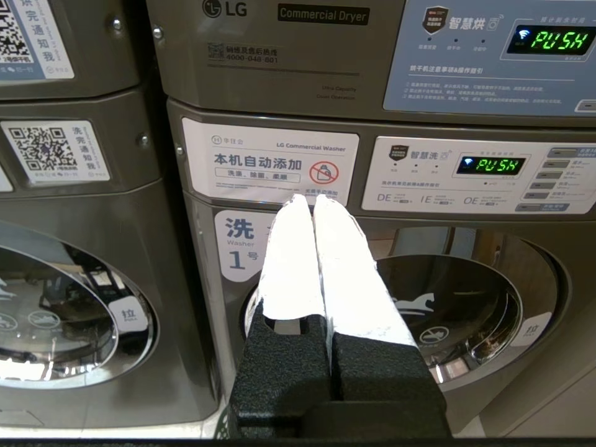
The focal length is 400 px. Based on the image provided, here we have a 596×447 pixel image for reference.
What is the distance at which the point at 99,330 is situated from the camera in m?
0.742

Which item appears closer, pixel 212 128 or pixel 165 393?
pixel 212 128

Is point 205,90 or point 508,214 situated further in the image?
point 508,214

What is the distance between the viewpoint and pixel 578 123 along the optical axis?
1.374ft

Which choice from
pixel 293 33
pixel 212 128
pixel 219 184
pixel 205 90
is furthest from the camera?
pixel 219 184

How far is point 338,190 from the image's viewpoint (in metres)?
0.476

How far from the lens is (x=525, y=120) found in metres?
0.411

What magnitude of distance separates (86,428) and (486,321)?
3.413 feet

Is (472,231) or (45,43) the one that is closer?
(45,43)

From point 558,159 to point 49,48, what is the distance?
53.2 centimetres

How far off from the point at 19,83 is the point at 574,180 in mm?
607

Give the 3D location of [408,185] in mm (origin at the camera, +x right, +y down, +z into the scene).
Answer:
(124, -43, 469)

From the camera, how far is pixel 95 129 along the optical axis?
1.469 feet

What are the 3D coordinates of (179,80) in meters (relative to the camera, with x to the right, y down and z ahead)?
(-0.120, -0.143, 0.401)

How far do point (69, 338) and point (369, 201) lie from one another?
639 millimetres

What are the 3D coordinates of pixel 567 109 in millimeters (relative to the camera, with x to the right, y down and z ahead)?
(259, -110, 404)

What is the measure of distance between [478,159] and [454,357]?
1.705ft

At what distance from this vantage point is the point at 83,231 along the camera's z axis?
0.554 metres

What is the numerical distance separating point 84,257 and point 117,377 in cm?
38.3

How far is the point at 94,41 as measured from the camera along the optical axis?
0.386 metres

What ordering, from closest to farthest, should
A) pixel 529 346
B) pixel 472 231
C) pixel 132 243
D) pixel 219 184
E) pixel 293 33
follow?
1. pixel 293 33
2. pixel 219 184
3. pixel 472 231
4. pixel 132 243
5. pixel 529 346

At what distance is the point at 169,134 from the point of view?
20.05 inches

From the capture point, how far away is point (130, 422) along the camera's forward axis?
106.9 centimetres
